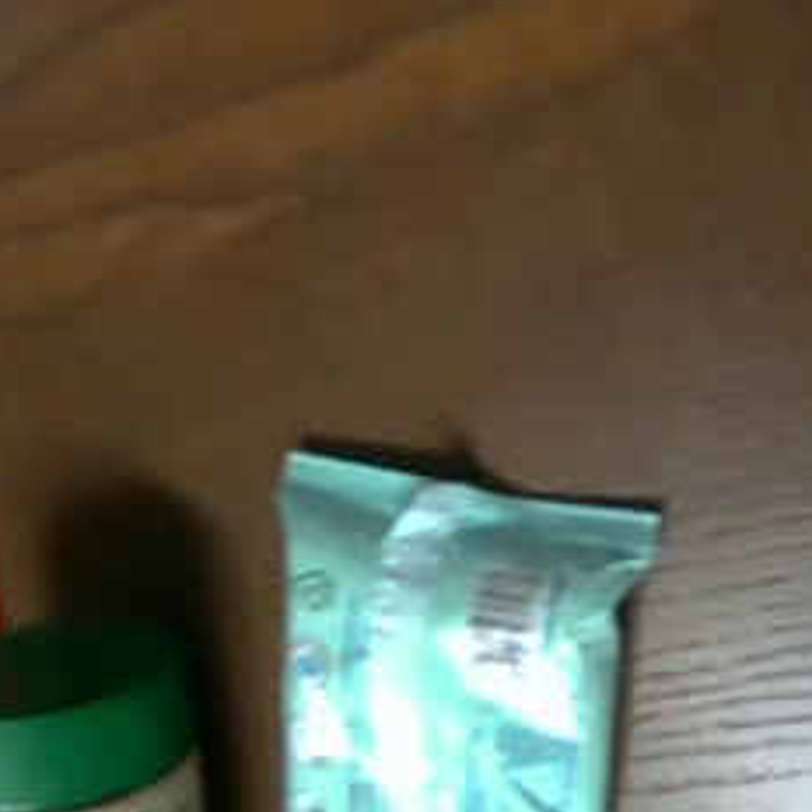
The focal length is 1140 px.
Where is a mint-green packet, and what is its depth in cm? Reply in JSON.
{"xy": [460, 586], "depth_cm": 23.8}
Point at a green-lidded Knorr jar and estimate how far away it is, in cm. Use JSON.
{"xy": [50, 708], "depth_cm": 25.2}
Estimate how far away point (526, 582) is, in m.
0.233
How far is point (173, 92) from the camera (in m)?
0.251
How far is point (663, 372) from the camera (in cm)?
22.3
